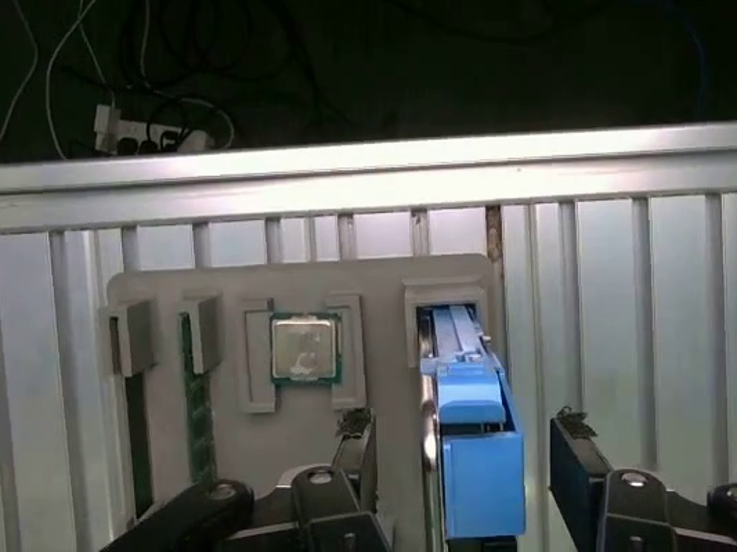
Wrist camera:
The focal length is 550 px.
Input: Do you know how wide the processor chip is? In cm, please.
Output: 3.4 cm
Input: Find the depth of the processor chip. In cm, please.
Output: 27.8 cm
